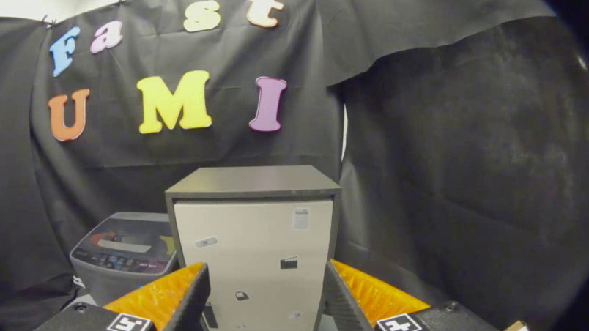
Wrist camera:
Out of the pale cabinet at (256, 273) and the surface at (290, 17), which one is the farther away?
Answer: the surface at (290, 17)
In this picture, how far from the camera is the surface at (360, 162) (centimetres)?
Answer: Estimated at 98.1 centimetres.
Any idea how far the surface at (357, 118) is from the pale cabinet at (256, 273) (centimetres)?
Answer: That's roughly 78.5 centimetres.
